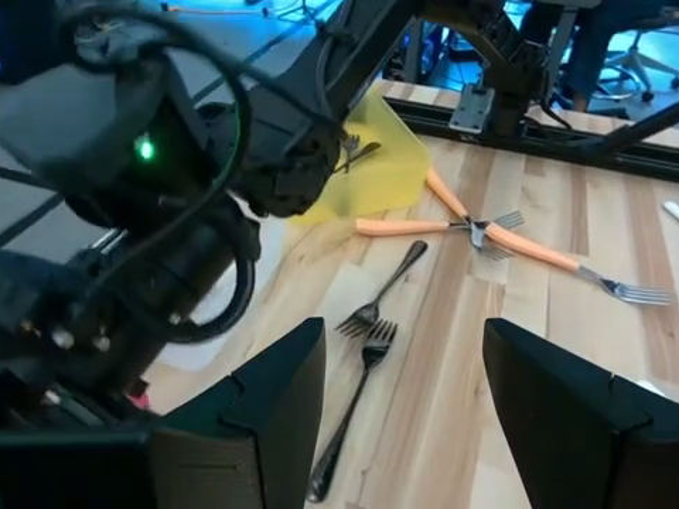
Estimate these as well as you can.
From the camera's point of view, which is nearer: point column 565, row 252 or point column 47, row 398?
Answer:
point column 47, row 398
Now find how far point column 297, row 190 is from point column 47, row 398. Report lengths in m. Just the number.
Answer:
0.169
Please give distance of point column 195, row 258 from point column 565, row 252. Report lengths in m. Just the number.
Answer:
0.431
Find the depth of point column 170, row 286. Report lengths in m. Just the number.
Answer:
0.243
